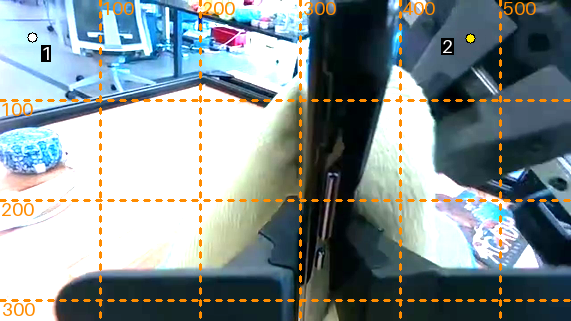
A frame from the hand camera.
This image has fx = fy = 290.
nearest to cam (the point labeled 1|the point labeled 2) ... The point labeled 2
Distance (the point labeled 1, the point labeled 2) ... 4927 mm
